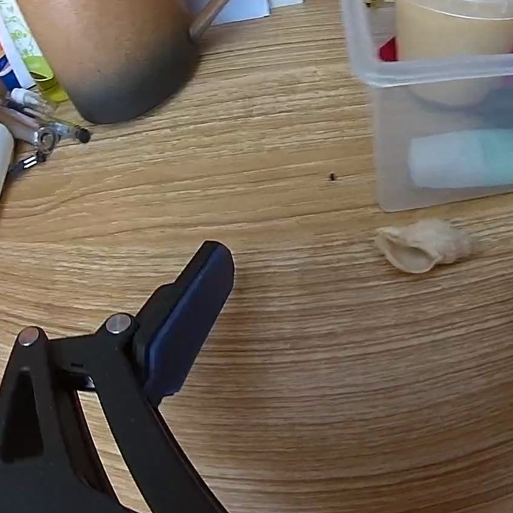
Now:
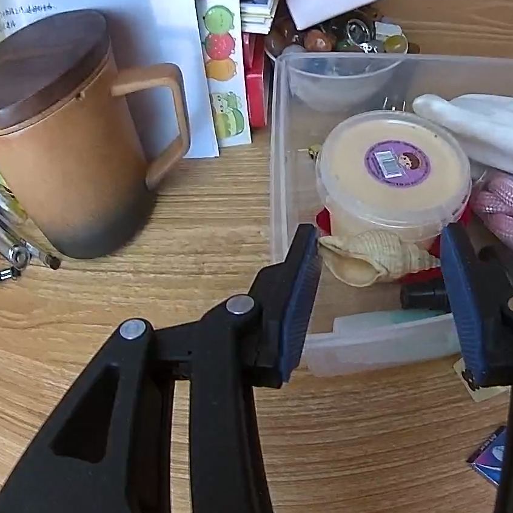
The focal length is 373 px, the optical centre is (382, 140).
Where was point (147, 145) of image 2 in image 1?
[190, 0]
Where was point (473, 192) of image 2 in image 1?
out of view
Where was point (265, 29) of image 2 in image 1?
out of view
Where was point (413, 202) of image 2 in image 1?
out of view
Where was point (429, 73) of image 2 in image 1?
out of view
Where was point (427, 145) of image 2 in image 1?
out of view
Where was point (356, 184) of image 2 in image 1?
out of view
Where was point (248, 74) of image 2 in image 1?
out of view
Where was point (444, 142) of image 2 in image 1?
out of view
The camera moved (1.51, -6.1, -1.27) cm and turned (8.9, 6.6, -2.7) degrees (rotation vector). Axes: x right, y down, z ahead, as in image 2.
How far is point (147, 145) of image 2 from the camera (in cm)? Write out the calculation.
In image 1: (190, 0)
Lens distortion: too large to triangulate
Estimated depth ≈ 19.8 cm
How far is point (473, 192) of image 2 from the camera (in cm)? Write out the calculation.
In image 1: out of view, so can't triangulate
Estimated depth ≈ 20.5 cm
